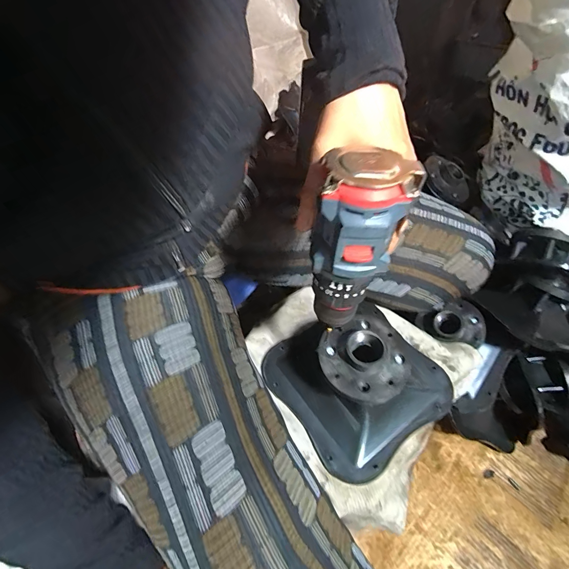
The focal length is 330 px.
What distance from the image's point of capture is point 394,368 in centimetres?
35.5

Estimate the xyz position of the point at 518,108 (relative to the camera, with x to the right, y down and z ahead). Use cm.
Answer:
(34.9, -26.2, 49.6)

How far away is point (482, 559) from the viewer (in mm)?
496

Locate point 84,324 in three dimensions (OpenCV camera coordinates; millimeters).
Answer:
(-197, 39, 328)

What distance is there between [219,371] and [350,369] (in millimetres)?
137

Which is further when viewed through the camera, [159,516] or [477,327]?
[477,327]

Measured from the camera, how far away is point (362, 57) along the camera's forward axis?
230mm

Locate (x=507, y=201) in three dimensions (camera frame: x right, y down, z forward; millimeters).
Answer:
(422, -156, 629)

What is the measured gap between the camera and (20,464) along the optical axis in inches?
10.88

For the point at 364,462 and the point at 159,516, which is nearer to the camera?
the point at 159,516

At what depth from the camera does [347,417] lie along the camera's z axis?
0.375 metres

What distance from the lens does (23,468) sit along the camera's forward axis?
0.910 ft

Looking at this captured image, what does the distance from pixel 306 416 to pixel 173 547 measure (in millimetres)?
186

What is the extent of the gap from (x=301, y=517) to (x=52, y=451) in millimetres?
232

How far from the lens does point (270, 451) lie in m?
0.291

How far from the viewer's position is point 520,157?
54.5cm

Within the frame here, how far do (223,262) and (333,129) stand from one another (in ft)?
0.774

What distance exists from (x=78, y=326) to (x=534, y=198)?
0.701 meters

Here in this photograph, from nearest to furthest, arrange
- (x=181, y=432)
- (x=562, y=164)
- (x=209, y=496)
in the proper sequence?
(x=209, y=496) < (x=181, y=432) < (x=562, y=164)

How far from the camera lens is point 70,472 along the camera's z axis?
12.36 inches

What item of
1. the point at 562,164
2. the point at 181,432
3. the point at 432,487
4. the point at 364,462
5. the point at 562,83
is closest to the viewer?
the point at 181,432

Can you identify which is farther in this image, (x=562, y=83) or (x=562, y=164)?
(x=562, y=164)

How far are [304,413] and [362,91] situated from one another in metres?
0.331
